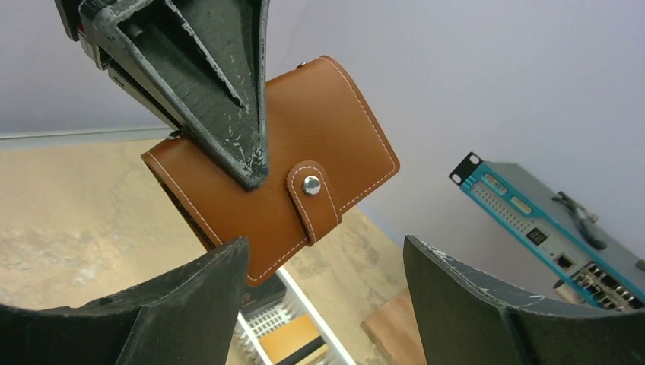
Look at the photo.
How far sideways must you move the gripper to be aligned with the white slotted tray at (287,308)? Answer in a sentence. The horizontal offset in the image from the tool tip to the white slotted tray at (287,308) is 58 millimetres to the left.
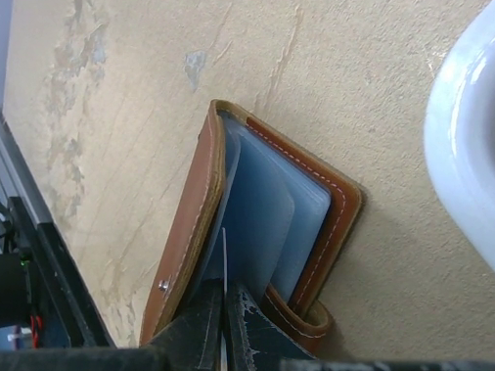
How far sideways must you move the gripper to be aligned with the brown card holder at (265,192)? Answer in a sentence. The horizontal offset in the image from the tool tip to the brown card holder at (265,192) is 14 millimetres to the right.
